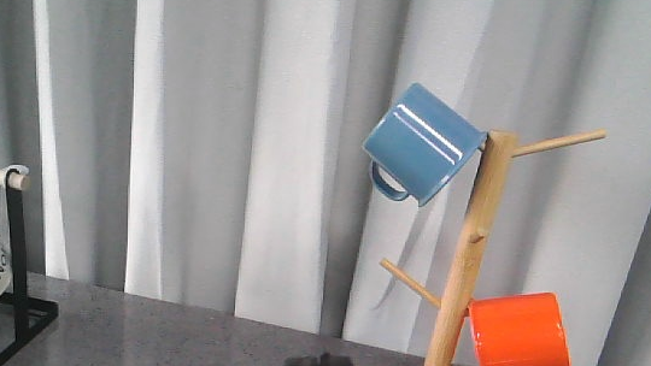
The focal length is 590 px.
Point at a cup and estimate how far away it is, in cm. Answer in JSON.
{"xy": [421, 143], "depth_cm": 43.0}
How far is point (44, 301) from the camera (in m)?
0.644
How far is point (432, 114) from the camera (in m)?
0.432
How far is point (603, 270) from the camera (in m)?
0.599
